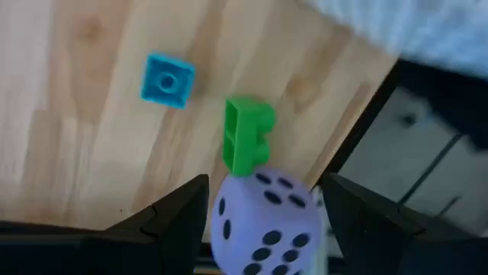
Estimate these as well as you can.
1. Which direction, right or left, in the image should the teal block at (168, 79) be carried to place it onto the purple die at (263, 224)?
right
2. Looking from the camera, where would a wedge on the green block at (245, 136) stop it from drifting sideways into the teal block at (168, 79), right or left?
left
